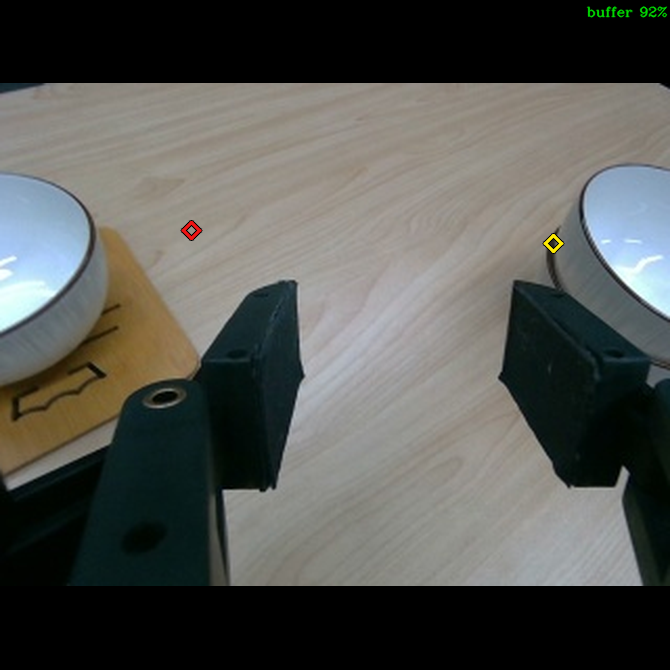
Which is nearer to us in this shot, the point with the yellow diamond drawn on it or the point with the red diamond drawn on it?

the point with the yellow diamond drawn on it

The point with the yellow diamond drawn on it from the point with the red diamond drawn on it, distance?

about 240 mm

